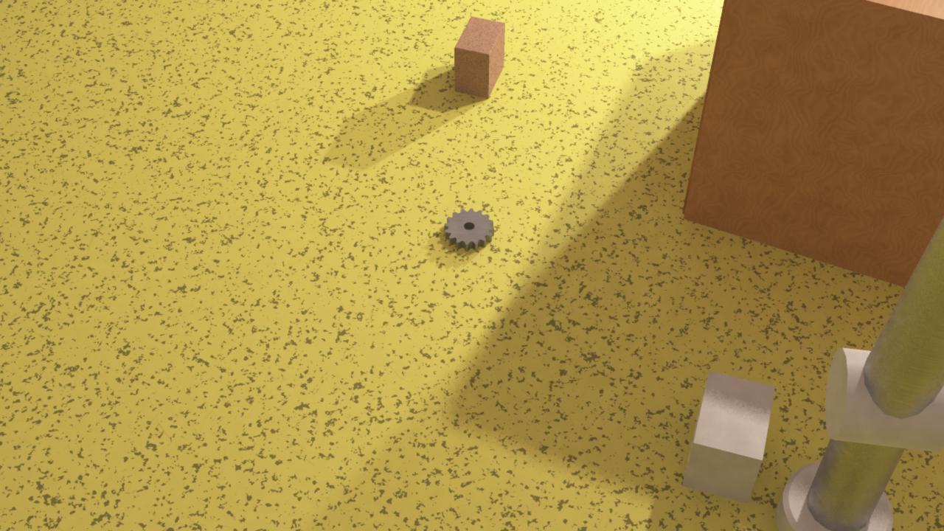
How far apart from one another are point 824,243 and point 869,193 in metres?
0.08

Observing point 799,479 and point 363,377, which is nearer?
point 799,479

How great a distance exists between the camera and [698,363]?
1113mm

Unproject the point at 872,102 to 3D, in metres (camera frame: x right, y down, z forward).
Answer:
(0.353, -0.144, 1.042)

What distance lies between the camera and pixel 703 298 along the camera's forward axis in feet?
3.83

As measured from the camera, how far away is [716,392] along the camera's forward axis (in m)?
1.01

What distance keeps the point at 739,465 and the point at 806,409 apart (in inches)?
5.34

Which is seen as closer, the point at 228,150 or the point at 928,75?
the point at 928,75

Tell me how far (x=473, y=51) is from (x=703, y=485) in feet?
1.84

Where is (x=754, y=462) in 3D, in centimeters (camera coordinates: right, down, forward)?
(23.1, 16.2, 96.9)

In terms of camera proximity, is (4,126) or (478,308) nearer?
(478,308)

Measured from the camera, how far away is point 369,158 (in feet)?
4.26

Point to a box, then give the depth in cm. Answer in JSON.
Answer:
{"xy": [479, 57], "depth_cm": 132.3}

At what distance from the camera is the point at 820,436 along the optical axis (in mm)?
1059

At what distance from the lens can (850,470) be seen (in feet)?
2.94

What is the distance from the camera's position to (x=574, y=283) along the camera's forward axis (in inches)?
46.39

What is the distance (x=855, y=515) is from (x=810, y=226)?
0.34 m

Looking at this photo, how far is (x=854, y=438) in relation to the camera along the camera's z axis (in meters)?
0.85
